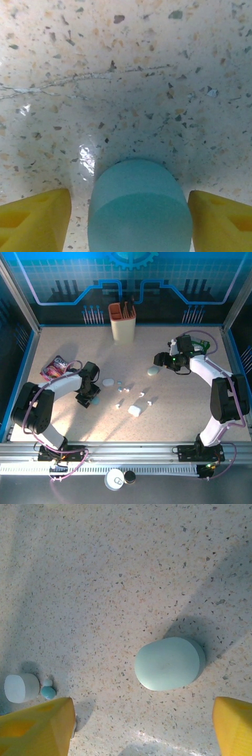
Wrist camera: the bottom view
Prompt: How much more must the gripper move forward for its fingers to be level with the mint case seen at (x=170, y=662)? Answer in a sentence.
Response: Moving straight along its axis, the tool tip reaches the level of the mint case seen at (x=170, y=662) after 6.7 centimeters.

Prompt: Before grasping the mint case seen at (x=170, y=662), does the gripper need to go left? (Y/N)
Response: N

